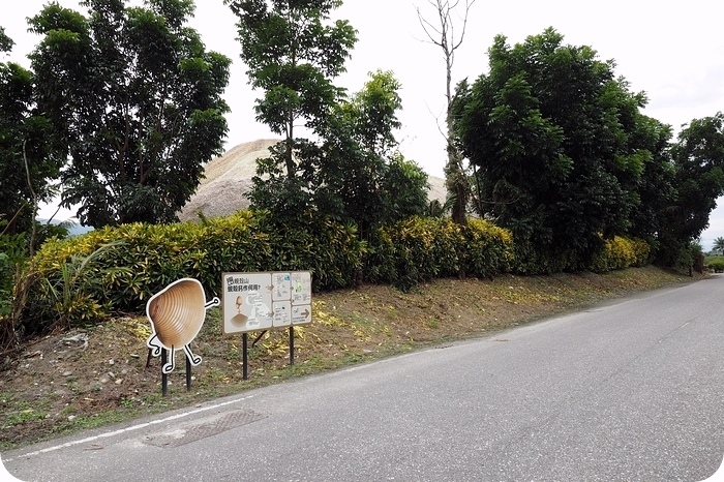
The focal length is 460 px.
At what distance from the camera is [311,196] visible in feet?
31.5

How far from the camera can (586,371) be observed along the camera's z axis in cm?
567

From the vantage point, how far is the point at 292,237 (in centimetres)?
934

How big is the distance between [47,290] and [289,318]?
11.0 ft

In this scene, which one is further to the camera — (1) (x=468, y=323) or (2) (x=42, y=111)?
(1) (x=468, y=323)

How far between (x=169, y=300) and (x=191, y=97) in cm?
578

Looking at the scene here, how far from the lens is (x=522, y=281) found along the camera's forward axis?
52.3 feet

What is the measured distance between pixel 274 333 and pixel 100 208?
423cm

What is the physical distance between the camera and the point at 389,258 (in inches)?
457

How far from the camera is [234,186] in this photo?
15.2 metres

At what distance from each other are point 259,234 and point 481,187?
11843 mm

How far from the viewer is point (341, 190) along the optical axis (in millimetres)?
10547

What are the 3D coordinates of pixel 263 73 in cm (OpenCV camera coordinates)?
(-195, -329, 916)

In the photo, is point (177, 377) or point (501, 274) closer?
point (177, 377)

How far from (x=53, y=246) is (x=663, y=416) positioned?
8.18 metres

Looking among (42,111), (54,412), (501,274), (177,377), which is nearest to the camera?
(54,412)

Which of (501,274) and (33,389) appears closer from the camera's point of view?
(33,389)

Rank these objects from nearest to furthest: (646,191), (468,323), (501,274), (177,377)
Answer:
(177,377)
(468,323)
(501,274)
(646,191)

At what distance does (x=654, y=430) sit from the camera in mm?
3701

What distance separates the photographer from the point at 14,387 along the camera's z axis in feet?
17.2

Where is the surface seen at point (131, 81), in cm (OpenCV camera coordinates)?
(-463, -321, 934)

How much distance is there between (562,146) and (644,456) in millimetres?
14368

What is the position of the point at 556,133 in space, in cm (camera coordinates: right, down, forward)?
(611, -335, 1455)
